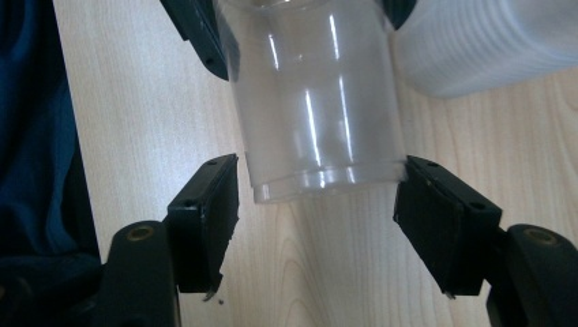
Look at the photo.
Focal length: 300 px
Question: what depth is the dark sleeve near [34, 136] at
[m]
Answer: I'd say 0.25m.

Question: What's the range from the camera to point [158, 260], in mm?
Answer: 58mm, roughly.

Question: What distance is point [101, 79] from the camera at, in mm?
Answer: That's 192mm.

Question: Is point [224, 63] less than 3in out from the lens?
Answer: no

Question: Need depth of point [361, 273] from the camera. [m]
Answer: Somewhere near 0.21m.

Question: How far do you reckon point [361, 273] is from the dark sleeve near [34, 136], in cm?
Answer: The distance is about 29cm.

